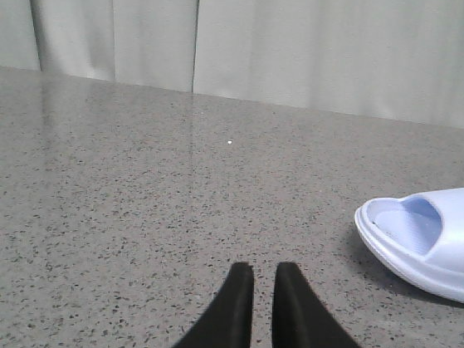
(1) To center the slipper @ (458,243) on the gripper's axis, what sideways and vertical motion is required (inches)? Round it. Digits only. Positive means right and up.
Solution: (4, -2)
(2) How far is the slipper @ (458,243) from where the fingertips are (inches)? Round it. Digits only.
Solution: 6
